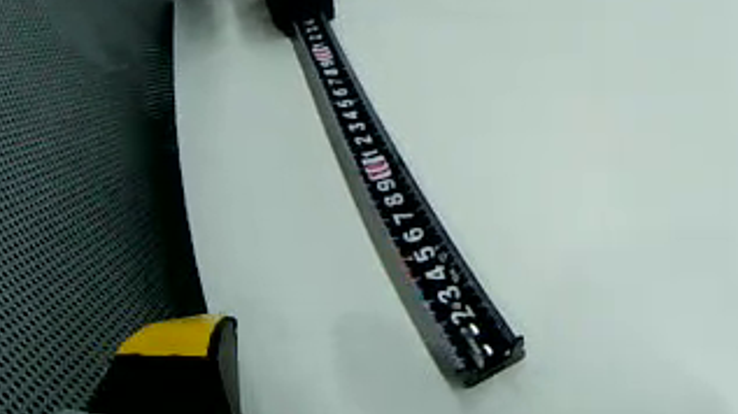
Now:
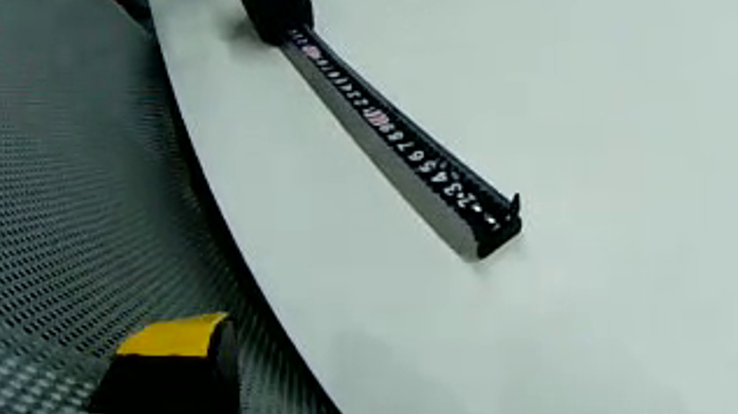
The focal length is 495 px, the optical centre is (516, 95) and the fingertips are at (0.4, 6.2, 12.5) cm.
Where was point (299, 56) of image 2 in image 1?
[307, 56]
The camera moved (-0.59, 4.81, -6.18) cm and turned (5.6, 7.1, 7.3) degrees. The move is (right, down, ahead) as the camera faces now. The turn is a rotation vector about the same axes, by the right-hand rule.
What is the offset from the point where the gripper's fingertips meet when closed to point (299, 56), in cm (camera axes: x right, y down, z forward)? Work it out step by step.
Same point in image 1: (307, 56)
Lens distortion: large, but it mostly cancels out here
With the camera's turn undone = (307, 56) rotated by (-5.6, -7.1, -7.3) degrees = (230, 136)
Disparity in y = 136 - 56 = 80 px
Pixels from centre = 136 - 95 = 41 px
Depth = (focal length * move down - pixels from centre * move ahead) / disparity = (495 * 4.81 - 41 * (-6.18)) / 80 = (2380.95 - (-253.38)) / 80 = 2634.33 / 80 = 32.9 cm
Right of the camera: about -15.5 cm
Down from the camera: about -2.8 cm
Offset = (right, down, depth) - fingertips = (-15.5, -2.8, 32.9) - (0.4, 6.2, 12.5) = (-15.9, -9.0, 20.4) cm
Is that point where the fingertips would close? no
